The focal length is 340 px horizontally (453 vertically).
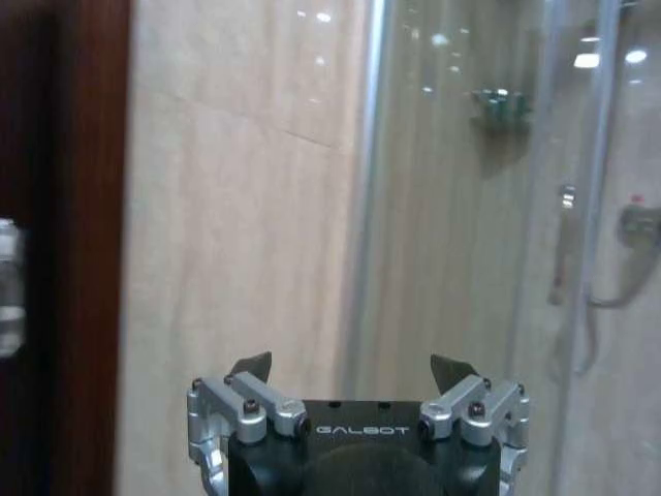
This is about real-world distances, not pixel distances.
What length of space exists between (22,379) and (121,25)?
0.43m

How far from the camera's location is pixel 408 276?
736mm

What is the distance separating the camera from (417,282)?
71.2cm

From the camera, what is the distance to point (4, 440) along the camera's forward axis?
505 millimetres

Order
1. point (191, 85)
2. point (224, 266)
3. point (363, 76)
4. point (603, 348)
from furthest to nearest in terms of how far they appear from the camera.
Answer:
1. point (603, 348)
2. point (363, 76)
3. point (224, 266)
4. point (191, 85)

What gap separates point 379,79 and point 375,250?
1.061 feet

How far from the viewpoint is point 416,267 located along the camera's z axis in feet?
2.33

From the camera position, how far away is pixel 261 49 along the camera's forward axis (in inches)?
25.54

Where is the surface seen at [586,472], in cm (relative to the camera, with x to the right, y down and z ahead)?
(84.1, 57.0, 113.3)

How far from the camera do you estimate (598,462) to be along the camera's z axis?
1.11 meters

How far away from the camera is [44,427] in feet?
1.75

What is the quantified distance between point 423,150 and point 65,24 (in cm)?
61.3

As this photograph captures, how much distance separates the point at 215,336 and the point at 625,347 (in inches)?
49.09

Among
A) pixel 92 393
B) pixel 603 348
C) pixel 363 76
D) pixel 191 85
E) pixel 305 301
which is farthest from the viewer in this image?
pixel 603 348

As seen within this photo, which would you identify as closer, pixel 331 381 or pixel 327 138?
pixel 327 138

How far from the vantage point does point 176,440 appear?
585 millimetres

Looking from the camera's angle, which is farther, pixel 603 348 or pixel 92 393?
pixel 603 348

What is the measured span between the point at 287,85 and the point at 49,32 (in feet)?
1.26

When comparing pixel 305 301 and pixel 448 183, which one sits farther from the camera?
pixel 305 301

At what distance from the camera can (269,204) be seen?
0.69 m

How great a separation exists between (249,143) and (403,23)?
1.473 feet

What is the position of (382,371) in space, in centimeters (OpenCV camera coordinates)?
(11.1, 22.6, 82.5)

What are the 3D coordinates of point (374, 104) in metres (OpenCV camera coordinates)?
(0.093, -0.270, 0.844)
